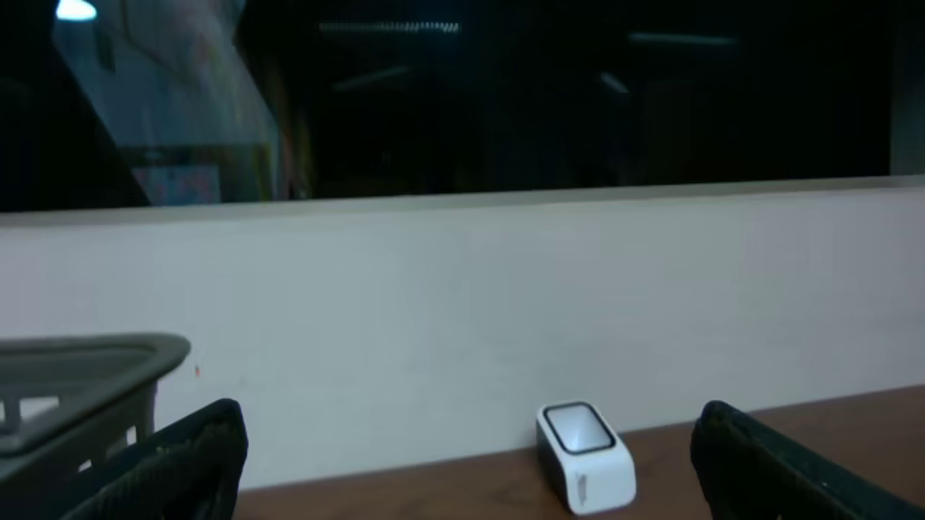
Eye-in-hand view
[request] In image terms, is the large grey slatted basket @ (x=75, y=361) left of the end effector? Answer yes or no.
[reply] Yes.
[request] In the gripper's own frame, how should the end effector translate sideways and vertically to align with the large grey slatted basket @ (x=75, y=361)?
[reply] Left by 27.1 cm, down by 13.2 cm.
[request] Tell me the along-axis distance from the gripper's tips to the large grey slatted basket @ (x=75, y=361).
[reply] 18.7 cm.
